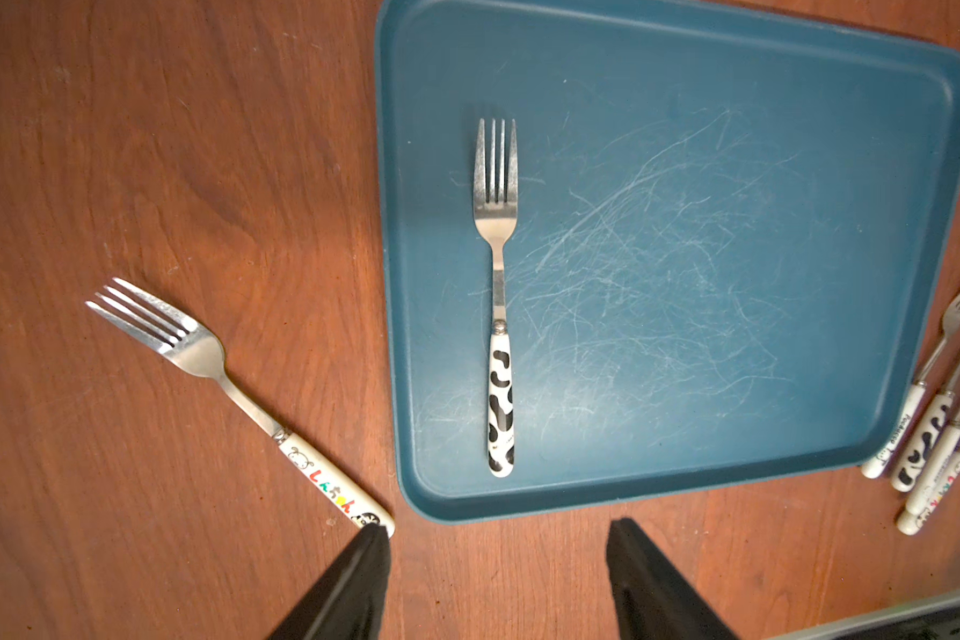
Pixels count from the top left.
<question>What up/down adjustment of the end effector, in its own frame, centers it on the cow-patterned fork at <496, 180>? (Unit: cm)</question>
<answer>up by 6.5 centimetres</answer>
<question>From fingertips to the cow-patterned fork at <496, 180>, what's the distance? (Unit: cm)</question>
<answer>15.0 centimetres</answer>
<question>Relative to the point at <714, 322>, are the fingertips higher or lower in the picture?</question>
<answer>lower</answer>
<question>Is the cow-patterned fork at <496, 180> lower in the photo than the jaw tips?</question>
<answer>no</answer>
